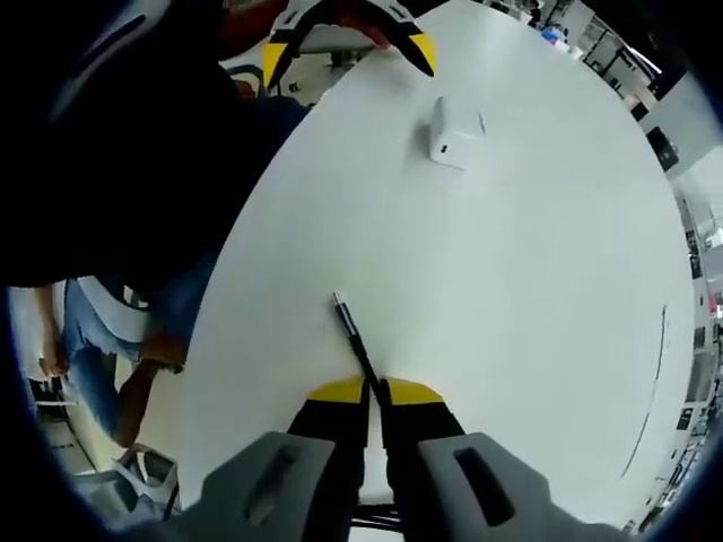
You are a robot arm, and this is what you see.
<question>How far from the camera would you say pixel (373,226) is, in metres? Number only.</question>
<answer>0.149</answer>
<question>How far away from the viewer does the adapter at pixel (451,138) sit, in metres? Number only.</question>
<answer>0.138</answer>
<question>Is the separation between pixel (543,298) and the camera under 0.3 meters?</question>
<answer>Yes.</answer>
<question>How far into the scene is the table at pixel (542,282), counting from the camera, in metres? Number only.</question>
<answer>0.151</answer>
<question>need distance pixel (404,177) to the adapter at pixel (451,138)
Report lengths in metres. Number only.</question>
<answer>0.045</answer>
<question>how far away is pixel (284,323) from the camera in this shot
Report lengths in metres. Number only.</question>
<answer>0.131</answer>
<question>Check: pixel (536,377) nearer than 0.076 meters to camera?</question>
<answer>No.</answer>
